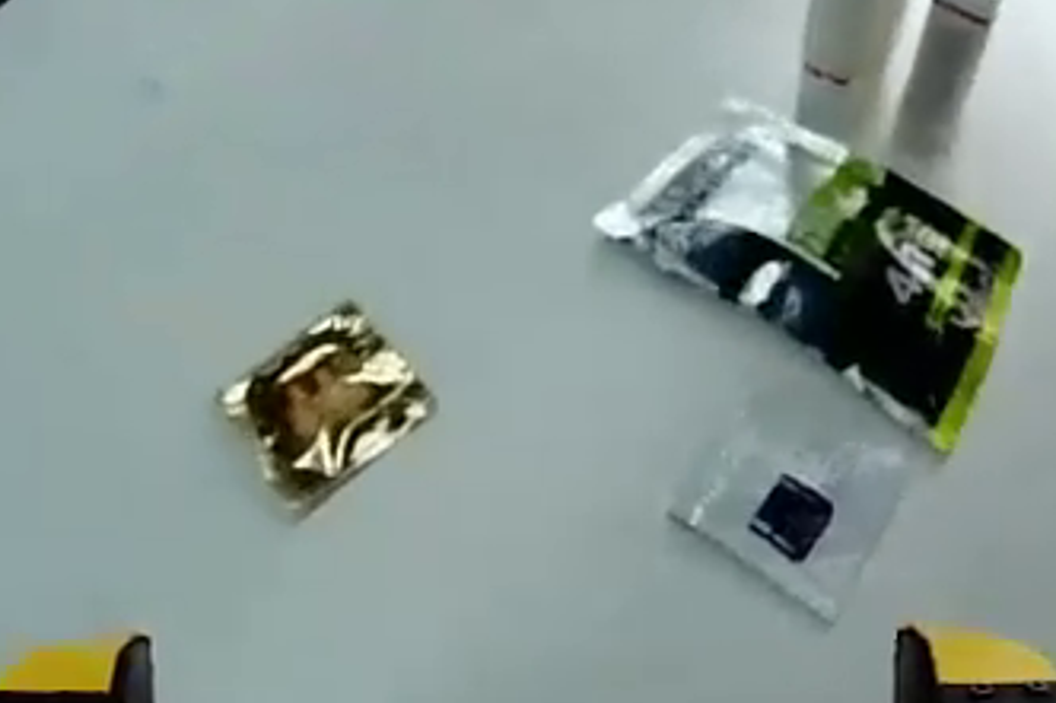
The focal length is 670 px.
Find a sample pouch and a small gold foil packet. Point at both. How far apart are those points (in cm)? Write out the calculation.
Sample pouch: at (761, 208), depth ≈ 25.7 cm
Small gold foil packet: at (335, 396), depth ≈ 23.4 cm
Offset across the image ≈ 18.1 cm
Depth offset = 25.7 - 23.4 = 2.3 cm
Distance = √(offset across the image² + depth offset²) = √(18.1² + 2.3²) = 18.2 cm
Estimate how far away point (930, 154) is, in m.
0.27
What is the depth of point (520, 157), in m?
0.29
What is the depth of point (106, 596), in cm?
19.9
